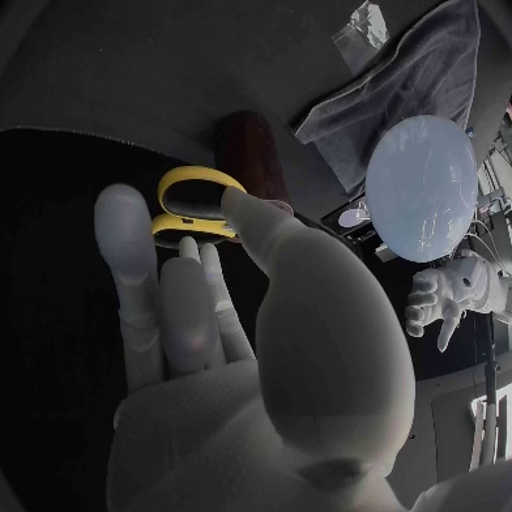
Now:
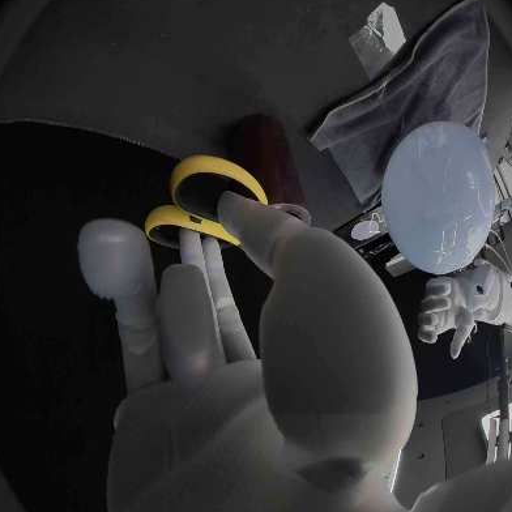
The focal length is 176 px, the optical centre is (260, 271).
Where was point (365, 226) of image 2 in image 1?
[351, 214]
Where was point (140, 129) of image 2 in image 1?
[128, 131]
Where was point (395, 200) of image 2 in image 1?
[378, 191]
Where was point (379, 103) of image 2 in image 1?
[362, 98]
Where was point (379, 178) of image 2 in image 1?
[364, 169]
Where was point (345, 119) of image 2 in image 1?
[329, 114]
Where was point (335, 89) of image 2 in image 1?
[318, 85]
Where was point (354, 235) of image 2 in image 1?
[341, 223]
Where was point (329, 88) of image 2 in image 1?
[313, 84]
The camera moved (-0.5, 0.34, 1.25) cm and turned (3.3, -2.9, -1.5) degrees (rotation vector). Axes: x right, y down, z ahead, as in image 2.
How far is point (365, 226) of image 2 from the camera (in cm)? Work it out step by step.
Match in image 1: (351, 214)
Lens distortion: too large to triangulate
Depth by eye ~ 43.6 cm
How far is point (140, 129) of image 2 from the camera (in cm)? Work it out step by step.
Match in image 1: (128, 131)
Lens distortion: too large to triangulate
Depth by eye ~ 15.0 cm
